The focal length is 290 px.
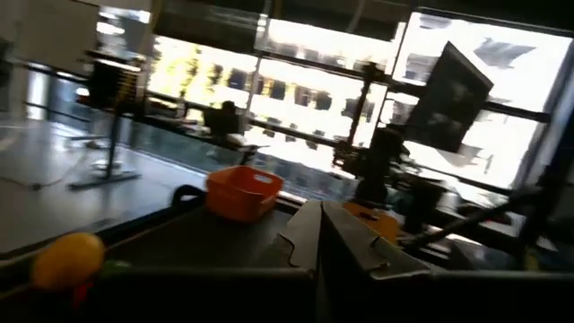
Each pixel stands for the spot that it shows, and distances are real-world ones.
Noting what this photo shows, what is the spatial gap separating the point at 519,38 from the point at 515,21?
14.7 centimetres

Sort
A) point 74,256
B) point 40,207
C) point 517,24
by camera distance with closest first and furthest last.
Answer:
point 74,256 < point 40,207 < point 517,24

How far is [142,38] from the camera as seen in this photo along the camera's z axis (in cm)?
309.9

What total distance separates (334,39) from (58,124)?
11.674 ft

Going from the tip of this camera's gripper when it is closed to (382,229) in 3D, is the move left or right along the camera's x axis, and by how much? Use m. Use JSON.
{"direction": "right", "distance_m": 0.209}

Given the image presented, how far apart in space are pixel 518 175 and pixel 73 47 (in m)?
4.69

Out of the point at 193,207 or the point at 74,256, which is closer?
the point at 74,256

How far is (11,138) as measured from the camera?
10.372 feet

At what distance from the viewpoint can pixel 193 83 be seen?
10.243 ft

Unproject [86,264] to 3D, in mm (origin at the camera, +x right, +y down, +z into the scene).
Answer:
(-234, 115, 330)

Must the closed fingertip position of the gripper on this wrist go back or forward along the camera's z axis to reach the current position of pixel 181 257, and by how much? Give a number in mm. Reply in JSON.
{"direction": "forward", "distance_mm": 341}

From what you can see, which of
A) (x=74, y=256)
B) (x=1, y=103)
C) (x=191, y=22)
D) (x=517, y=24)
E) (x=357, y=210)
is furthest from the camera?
(x=1, y=103)

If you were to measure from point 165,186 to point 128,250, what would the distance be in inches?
110.14

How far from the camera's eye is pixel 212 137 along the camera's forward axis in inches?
84.56

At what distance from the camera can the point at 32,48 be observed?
3220mm

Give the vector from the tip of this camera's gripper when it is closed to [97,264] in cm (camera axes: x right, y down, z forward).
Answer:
(-24.2, 10.1, 23.7)

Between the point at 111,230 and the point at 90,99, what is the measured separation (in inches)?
88.21

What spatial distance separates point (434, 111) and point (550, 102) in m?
2.22

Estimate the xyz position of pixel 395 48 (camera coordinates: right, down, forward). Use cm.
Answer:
(98.4, -108.9, 270.2)

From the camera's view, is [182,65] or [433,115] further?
[182,65]

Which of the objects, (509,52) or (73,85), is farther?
(73,85)

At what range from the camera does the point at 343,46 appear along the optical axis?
2.79 metres

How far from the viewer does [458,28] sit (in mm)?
2548

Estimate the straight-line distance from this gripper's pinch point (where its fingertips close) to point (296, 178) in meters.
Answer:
2.98

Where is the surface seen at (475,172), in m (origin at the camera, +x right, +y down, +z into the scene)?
(1.740, 0.078, 2.696)

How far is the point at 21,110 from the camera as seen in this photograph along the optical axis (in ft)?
11.84

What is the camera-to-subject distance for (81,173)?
2.74 metres
